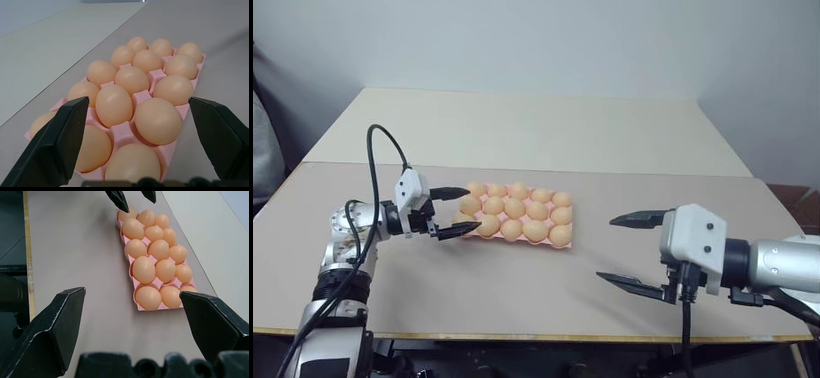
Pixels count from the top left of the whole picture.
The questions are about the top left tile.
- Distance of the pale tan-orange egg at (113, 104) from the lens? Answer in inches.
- roughly 5.7 inches
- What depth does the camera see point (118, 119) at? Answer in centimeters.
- roughly 14.5 centimeters
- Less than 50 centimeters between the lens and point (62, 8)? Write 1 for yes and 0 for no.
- 0
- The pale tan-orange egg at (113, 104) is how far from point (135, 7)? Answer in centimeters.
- roughly 56.0 centimeters
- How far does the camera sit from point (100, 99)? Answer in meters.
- roughly 0.149 meters
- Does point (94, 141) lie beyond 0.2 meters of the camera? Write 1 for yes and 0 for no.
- 0
